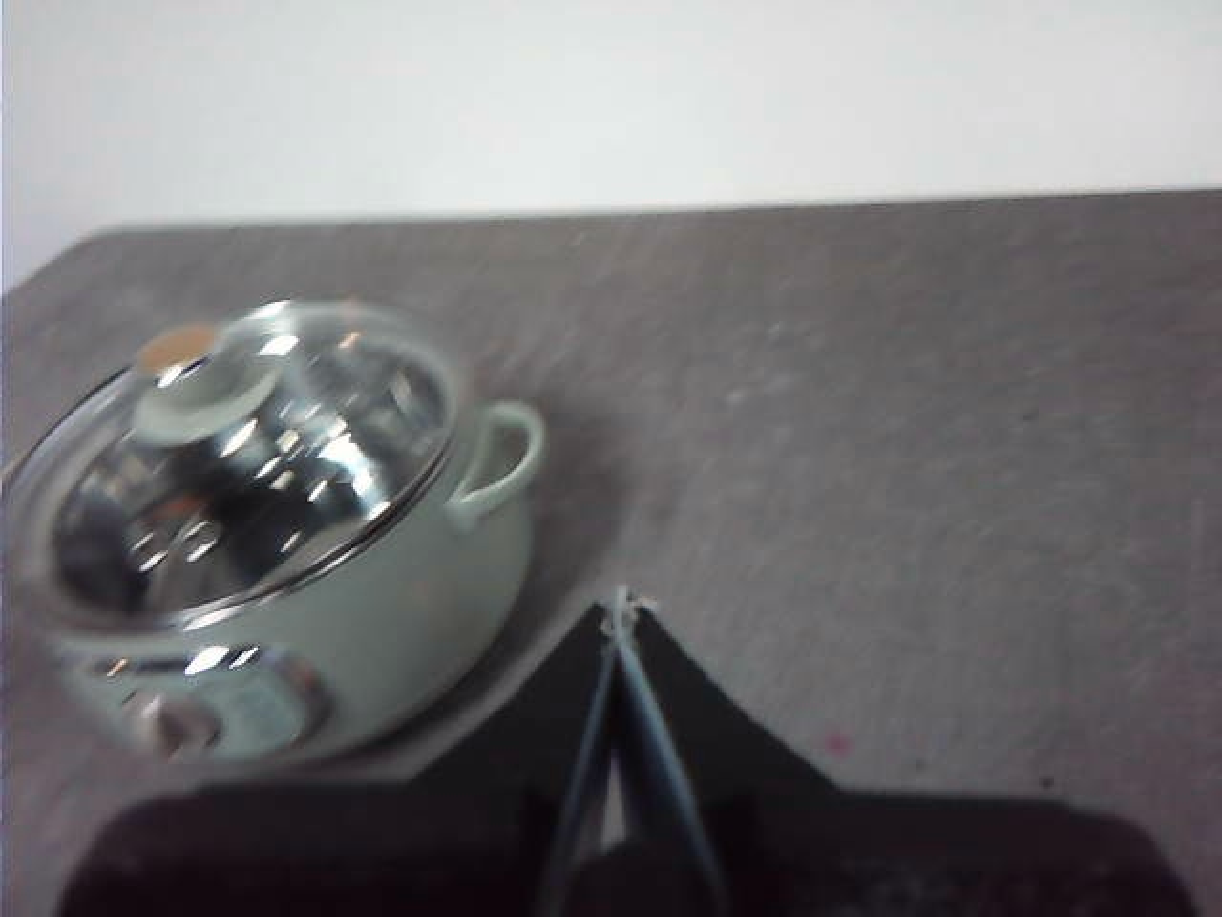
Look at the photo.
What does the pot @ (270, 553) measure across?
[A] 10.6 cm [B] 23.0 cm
B
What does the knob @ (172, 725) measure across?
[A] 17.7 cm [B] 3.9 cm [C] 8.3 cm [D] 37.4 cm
B
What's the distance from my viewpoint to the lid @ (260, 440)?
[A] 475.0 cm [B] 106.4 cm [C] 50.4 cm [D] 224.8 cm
C
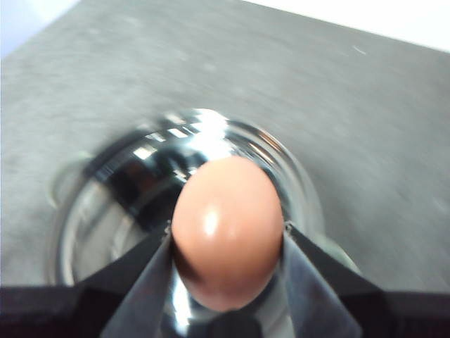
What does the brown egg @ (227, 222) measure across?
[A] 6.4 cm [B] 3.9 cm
B
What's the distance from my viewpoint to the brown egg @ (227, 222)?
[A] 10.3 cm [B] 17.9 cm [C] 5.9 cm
A
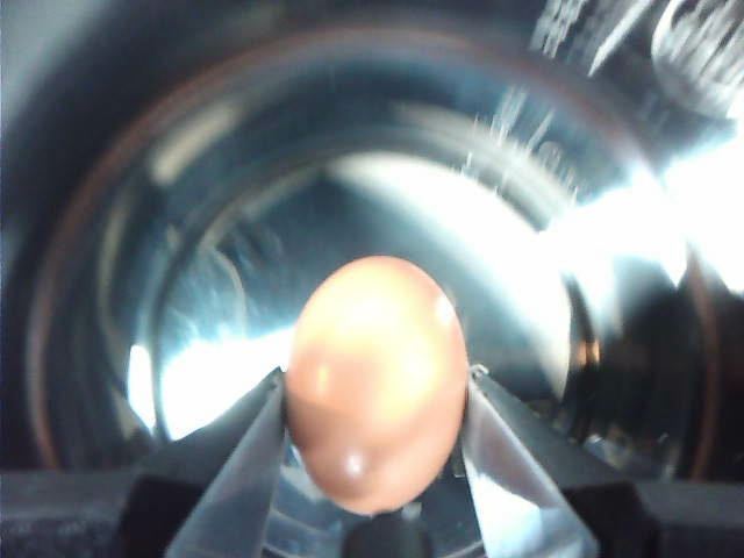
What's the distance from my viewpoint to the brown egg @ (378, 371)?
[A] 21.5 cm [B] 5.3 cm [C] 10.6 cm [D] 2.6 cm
C
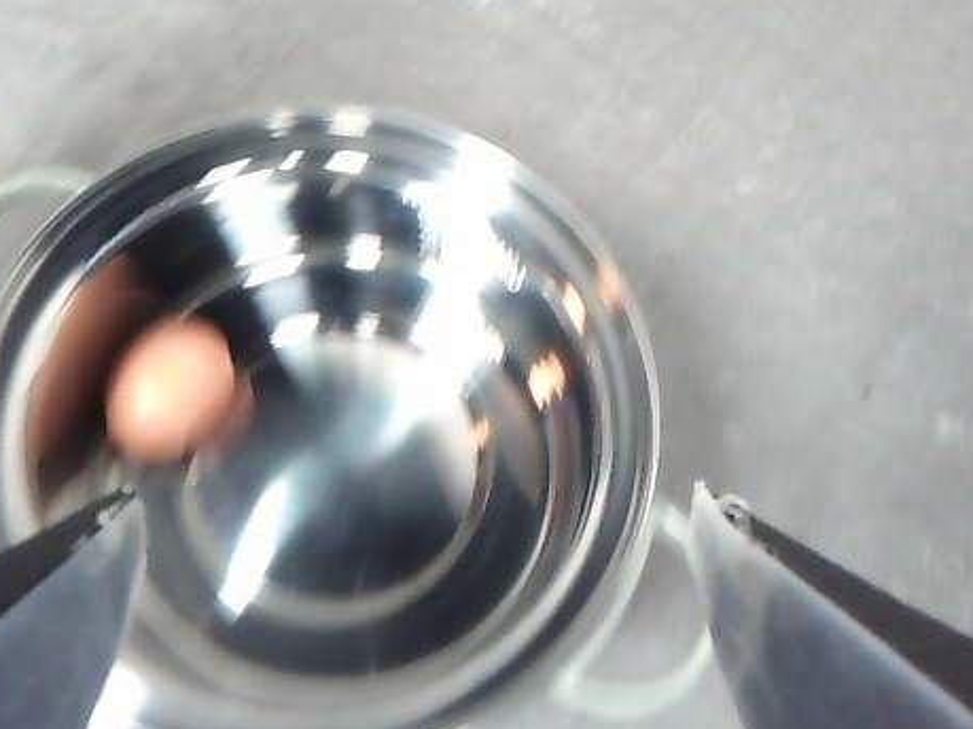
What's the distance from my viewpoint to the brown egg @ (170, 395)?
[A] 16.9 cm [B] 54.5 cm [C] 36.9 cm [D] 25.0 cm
C
